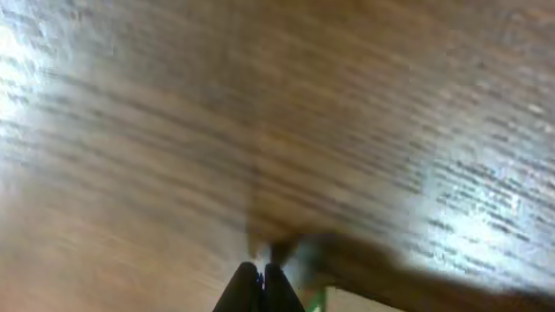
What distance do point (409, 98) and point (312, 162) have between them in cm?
2.3

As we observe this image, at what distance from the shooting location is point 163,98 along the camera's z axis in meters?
0.08

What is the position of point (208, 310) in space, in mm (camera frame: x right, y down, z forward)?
(-21, 48, 116)

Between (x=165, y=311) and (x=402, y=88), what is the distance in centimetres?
10.0

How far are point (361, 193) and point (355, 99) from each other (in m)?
0.02

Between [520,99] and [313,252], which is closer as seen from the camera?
[520,99]

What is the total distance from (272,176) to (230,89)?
2.2 centimetres

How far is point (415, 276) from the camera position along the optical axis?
9.5 cm

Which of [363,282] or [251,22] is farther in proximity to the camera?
[363,282]

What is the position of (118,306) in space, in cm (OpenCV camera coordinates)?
(-5.3, 5.0, 12.3)

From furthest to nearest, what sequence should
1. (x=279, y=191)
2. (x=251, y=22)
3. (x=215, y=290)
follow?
(x=215, y=290) > (x=279, y=191) > (x=251, y=22)

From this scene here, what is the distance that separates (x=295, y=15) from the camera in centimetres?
6.3

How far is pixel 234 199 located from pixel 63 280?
7.3 cm

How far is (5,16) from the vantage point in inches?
2.74

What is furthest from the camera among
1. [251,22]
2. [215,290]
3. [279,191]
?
[215,290]

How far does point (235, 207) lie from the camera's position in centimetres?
9.0

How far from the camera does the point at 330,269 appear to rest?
98 mm

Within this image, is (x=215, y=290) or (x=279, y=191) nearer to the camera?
(x=279, y=191)

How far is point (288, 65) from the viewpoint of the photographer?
0.224ft

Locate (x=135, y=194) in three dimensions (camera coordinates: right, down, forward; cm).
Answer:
(-3.5, 1.0, 9.2)

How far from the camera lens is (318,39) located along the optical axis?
0.07 metres

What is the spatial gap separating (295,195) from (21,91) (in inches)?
2.56

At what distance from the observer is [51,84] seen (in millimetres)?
77
